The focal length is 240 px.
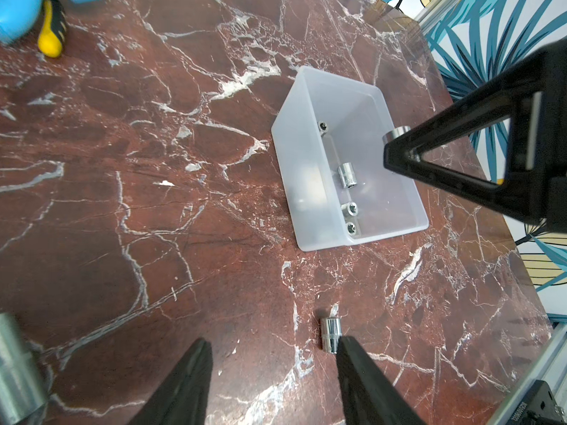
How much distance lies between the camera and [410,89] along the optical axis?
0.474 metres

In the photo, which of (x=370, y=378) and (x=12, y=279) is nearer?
(x=370, y=378)

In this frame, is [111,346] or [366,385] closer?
[366,385]

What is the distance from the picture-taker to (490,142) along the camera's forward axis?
0.575m

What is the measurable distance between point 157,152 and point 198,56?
116mm

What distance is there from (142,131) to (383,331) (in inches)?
11.45

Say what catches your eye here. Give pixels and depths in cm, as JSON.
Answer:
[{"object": "loose socket", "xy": [330, 335], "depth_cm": 20.6}]

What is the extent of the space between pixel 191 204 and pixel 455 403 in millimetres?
353

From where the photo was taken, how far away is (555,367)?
42.0 cm

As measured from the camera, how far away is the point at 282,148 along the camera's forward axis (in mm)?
239

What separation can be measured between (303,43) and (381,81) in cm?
16.7

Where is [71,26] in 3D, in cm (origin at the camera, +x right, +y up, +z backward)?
(-17.0, 14.0, -18.2)

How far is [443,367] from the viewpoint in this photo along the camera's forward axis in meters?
0.286

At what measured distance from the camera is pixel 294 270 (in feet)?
0.730

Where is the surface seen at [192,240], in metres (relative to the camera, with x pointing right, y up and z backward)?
(-0.071, -0.021, -0.183)

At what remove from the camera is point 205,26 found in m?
0.254

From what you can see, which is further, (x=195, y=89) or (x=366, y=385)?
(x=195, y=89)

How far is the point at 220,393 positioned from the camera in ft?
0.535
